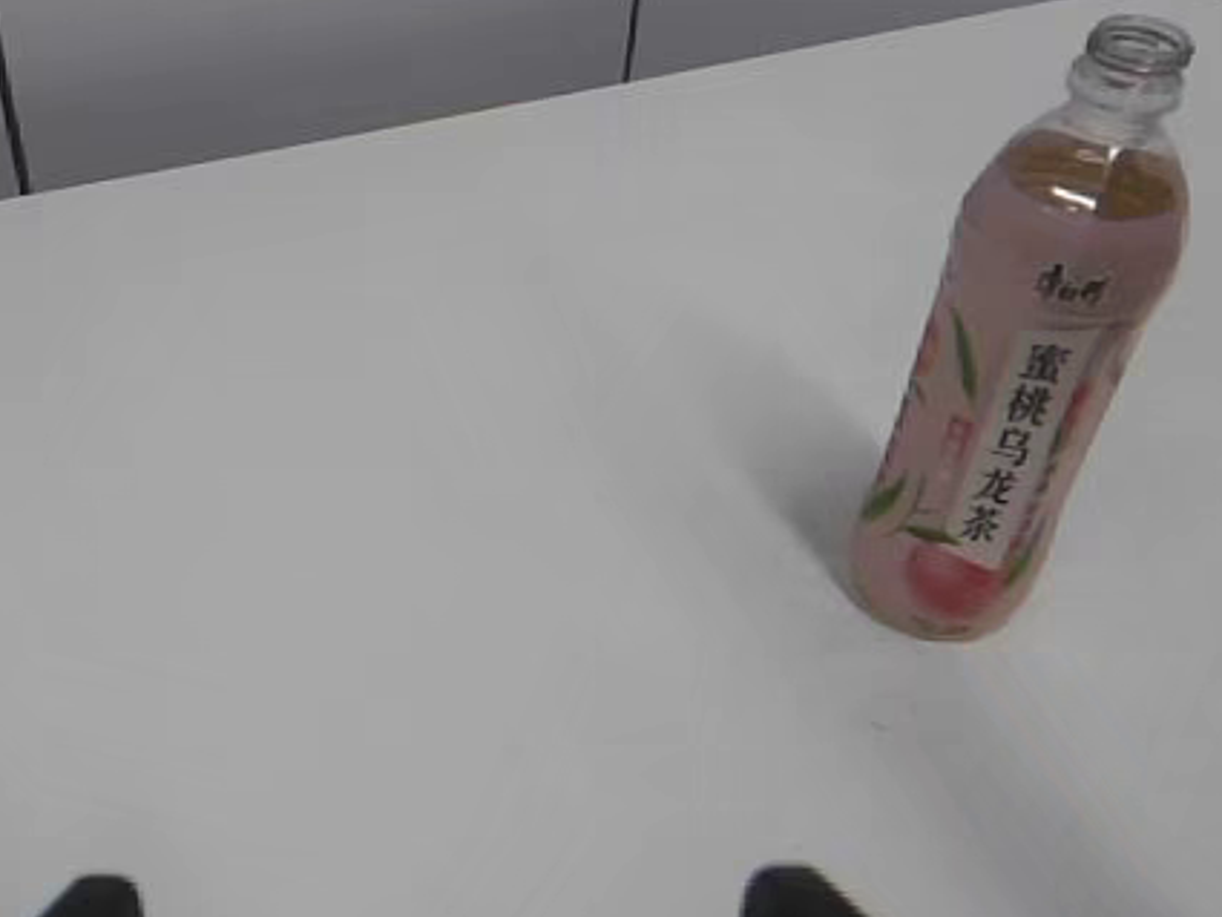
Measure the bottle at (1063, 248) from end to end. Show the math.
Physical size ~ 20.7 cm
Edges: (894, 627), (1164, 23)
Apparent size = sqrt((1164 - 894)**2 + (627 - 23)**2) = 662 px
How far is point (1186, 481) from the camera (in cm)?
56.3
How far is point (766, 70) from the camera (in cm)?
83.0
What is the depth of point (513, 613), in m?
0.504
